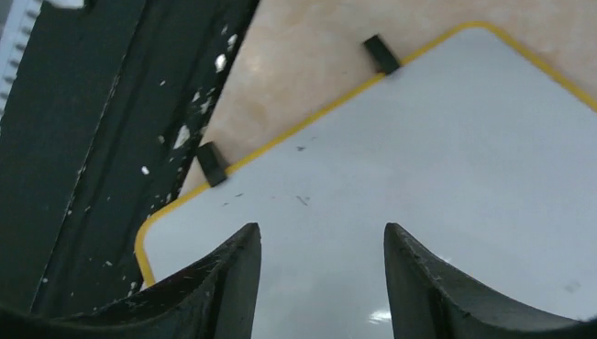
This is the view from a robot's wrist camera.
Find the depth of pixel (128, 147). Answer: 29.5 cm
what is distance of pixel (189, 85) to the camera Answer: 29.2 cm
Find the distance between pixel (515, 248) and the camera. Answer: 22.5 cm
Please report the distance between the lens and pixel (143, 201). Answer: 30.6 cm
